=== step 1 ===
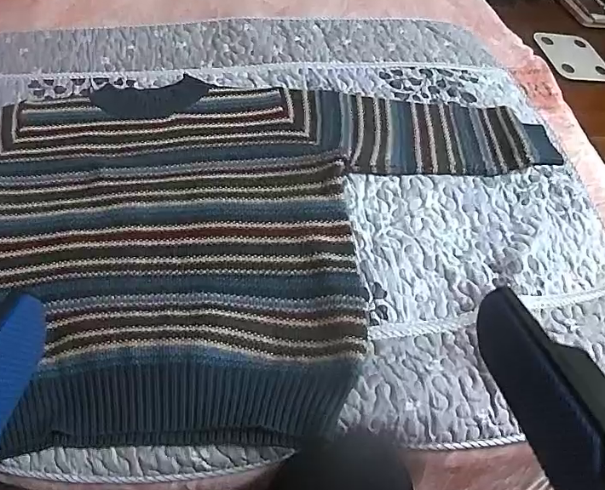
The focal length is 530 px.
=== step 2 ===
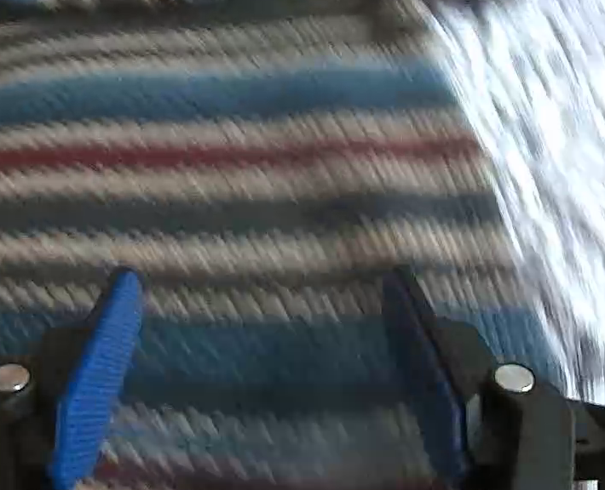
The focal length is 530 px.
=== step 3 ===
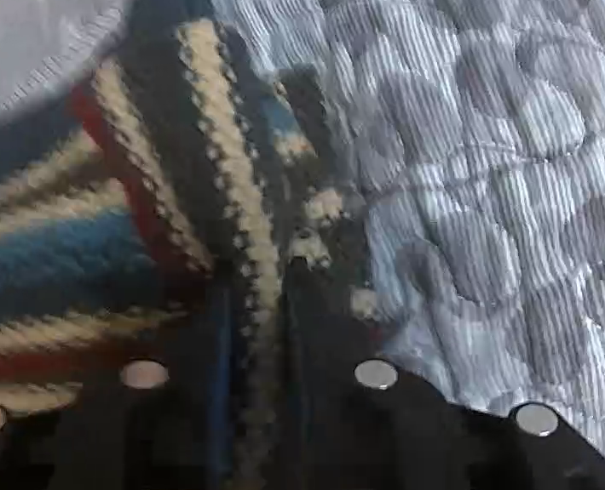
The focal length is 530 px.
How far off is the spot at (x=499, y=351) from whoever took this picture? Approximately 135 millimeters.
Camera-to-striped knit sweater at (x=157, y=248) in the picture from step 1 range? It's roughly 610 millimeters from the lens.
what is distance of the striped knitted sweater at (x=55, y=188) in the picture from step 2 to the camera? Approximately 166 millimeters.
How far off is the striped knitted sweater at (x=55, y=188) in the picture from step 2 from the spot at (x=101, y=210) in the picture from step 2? Estimated: 21 millimeters.
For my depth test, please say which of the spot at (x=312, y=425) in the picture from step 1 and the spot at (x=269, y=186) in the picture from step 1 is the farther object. The spot at (x=269, y=186) in the picture from step 1 sits farther back.
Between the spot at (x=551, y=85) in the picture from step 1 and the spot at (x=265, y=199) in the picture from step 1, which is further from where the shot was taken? Farther: the spot at (x=551, y=85) in the picture from step 1
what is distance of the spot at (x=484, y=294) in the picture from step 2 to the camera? Approximately 149 millimeters.
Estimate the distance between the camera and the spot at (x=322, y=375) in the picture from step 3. Around 92 millimeters.
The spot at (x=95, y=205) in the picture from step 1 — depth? The spot at (x=95, y=205) in the picture from step 1 sits about 635 millimeters away.
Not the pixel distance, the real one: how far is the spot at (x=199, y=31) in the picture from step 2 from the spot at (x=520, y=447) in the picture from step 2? Approximately 205 millimeters.
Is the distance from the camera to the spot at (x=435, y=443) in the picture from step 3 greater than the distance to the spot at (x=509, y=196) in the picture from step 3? no
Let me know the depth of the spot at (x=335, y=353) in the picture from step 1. Depth: 542 millimeters.
